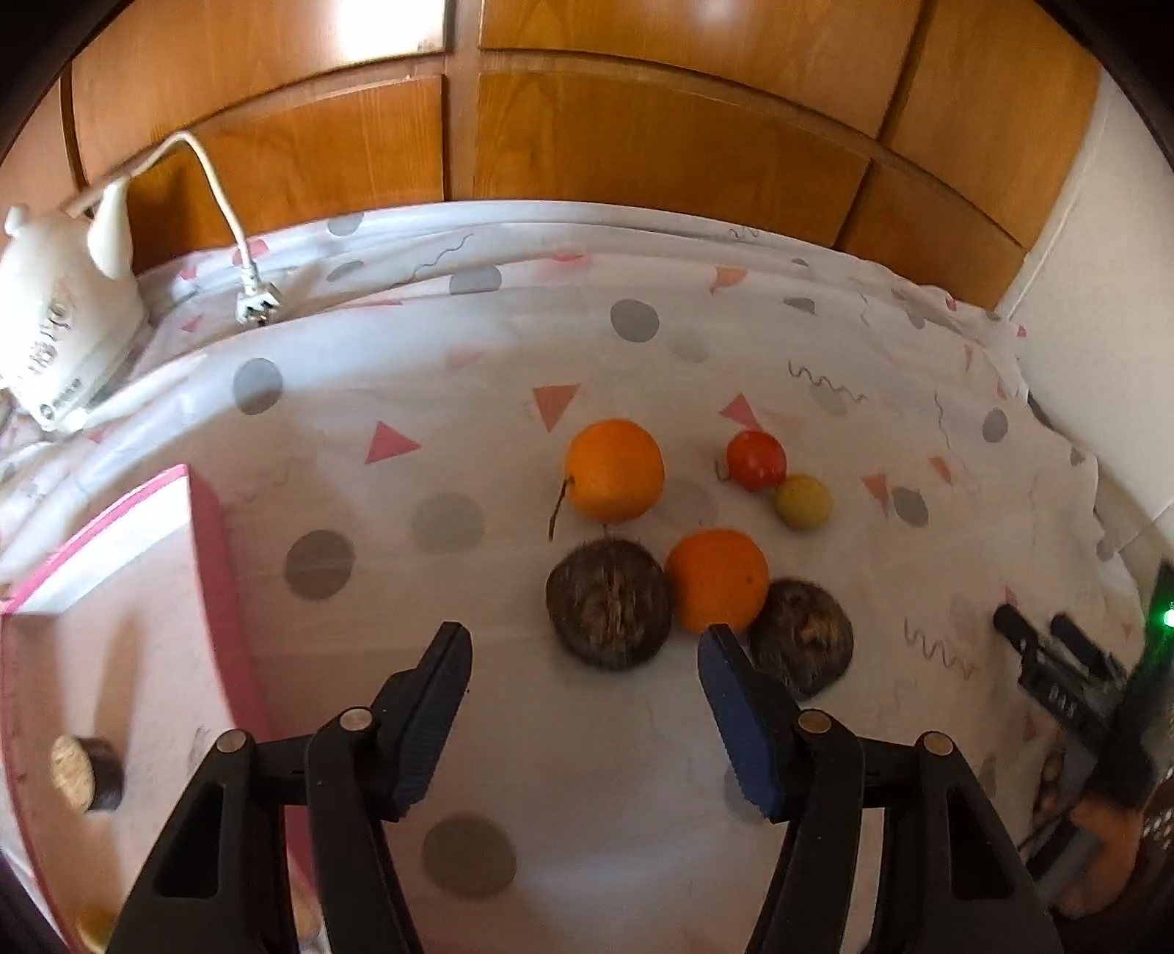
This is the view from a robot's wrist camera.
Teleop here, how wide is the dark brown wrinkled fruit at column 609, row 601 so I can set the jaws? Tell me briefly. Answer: Somewhere near 0.039 m.
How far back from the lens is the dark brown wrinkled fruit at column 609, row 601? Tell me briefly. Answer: Roughly 0.139 m.
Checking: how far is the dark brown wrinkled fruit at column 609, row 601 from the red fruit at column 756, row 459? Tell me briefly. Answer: Around 0.105 m.
